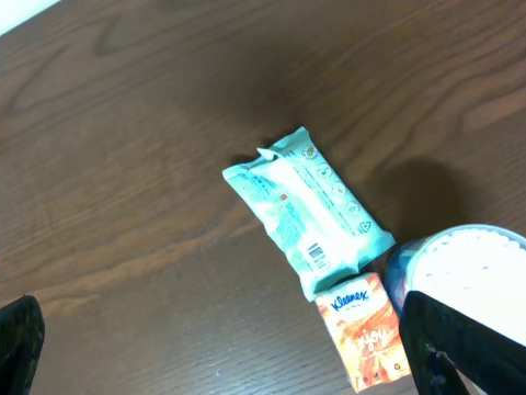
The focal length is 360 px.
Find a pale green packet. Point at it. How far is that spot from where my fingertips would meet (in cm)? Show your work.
Where the fingertips would meet: at (213, 326), depth ≈ 9.5 cm
Pale green packet: at (331, 239), depth ≈ 29.1 cm
Forward = object depth - fingertip depth = 29.1 - 9.5 = 19.6 cm
Right of the fingertips ≈ 9.6 cm
Down from the fingertips ≈ 0.1 cm
Straight-line distance = √(forward² + right² + down²) = √(19.6² + 9.6² + 0.1²) = 21.8 cm
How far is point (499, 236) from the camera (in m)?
0.21
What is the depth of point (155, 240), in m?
0.35
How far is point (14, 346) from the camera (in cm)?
8.3
